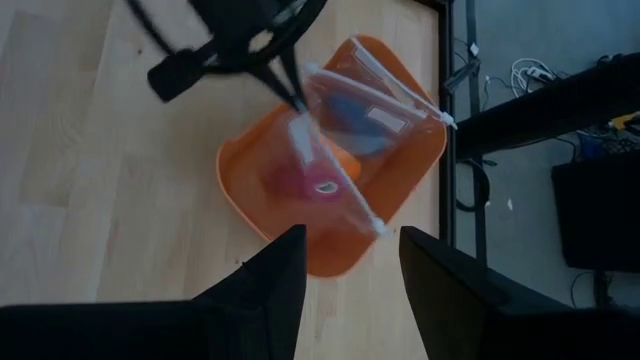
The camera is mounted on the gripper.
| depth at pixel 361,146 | 0.5 m |
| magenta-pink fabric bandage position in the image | 293,182 |
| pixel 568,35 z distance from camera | 2.3 m |
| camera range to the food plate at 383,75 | no food plate in this image |
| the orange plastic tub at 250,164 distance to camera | 0.4 m |
